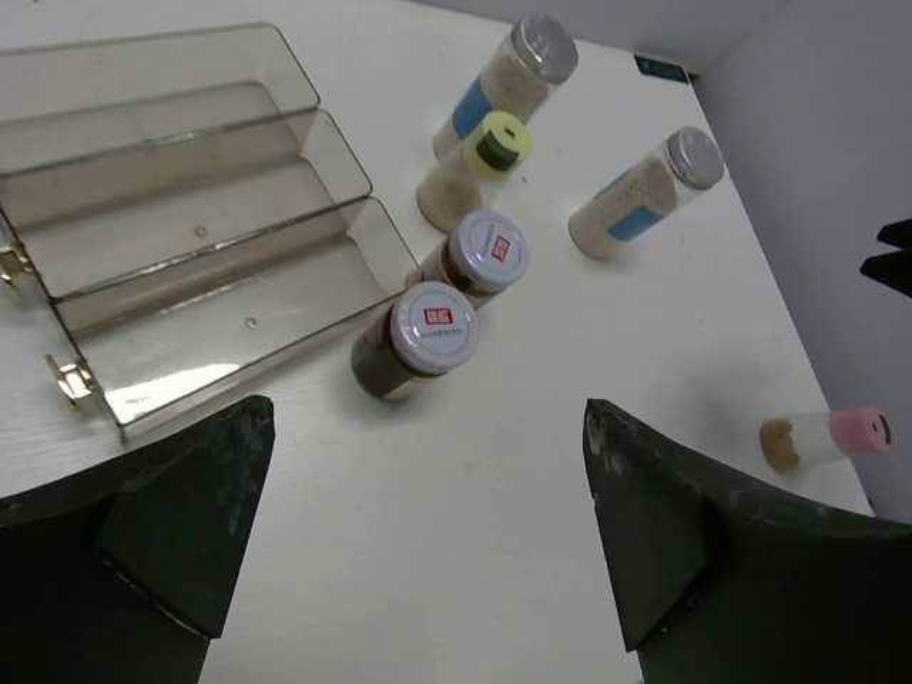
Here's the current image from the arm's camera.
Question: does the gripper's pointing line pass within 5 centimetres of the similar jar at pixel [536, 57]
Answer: Nope.

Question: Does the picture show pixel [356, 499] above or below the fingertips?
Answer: Pixel [356, 499] appears below the fingertips in the picture.

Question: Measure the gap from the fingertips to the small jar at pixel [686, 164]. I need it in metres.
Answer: Distance from the claw tips to the small jar at pixel [686, 164] is estimated at 0.430 metres.

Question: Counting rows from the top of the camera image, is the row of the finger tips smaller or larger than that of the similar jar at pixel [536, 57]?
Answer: The row number is larger for the finger tips.

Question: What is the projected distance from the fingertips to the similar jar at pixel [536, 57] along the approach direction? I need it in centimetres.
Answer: In the gripper's forward direction, the gap from the tips to the similar jar at pixel [536, 57] measures 36.0 centimetres.

